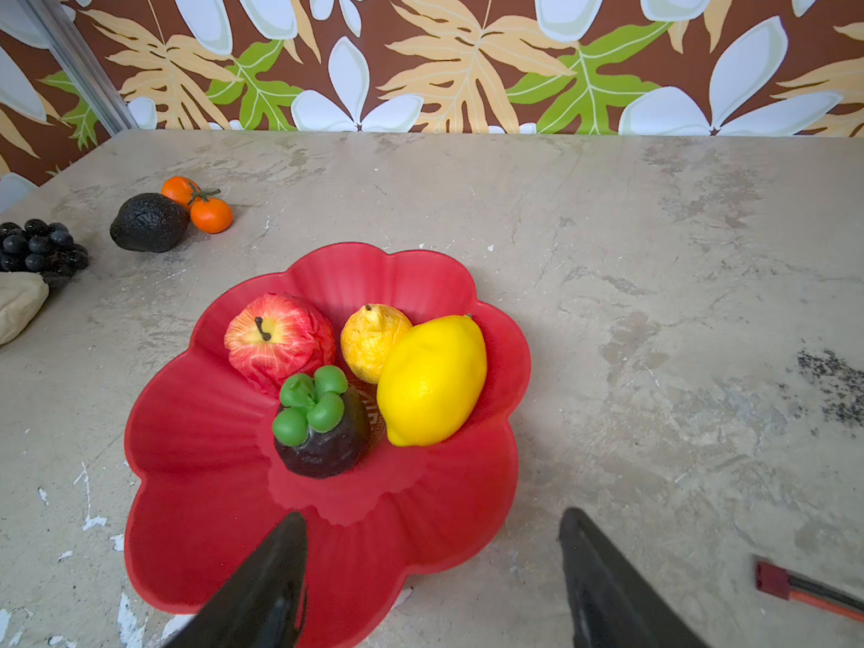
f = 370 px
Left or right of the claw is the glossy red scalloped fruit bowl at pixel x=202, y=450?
left
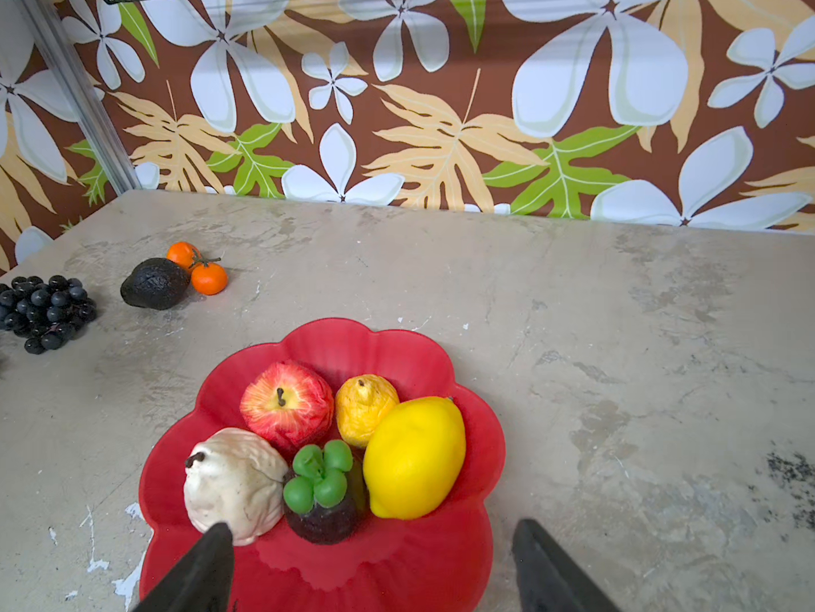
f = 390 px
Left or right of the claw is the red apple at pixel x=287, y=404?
left
